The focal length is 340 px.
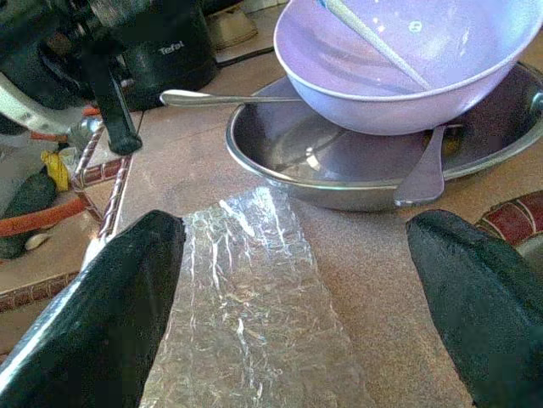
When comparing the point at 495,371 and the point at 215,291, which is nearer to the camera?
the point at 495,371

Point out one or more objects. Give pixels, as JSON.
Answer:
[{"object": "spoon", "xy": [229, 99]}]

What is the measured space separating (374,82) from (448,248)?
7.14 inches

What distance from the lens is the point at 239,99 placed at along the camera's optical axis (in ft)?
0.755

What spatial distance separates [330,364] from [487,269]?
0.244 feet

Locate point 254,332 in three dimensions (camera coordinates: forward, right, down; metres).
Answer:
(0.137, -0.006, 0.054)

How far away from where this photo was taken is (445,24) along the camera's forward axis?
0.224m

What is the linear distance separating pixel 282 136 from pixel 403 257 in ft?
0.438

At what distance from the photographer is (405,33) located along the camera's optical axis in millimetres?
232

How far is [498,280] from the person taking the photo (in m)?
0.063

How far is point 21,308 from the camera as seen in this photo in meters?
0.370

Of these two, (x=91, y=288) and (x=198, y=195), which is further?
(x=198, y=195)

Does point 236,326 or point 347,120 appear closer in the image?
point 236,326

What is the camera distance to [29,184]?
0.483 m

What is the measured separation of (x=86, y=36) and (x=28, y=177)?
17.64 inches

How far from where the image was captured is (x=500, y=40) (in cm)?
19.0

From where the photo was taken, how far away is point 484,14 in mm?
206

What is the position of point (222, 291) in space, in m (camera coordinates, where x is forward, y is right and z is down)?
(0.158, -0.022, 0.043)
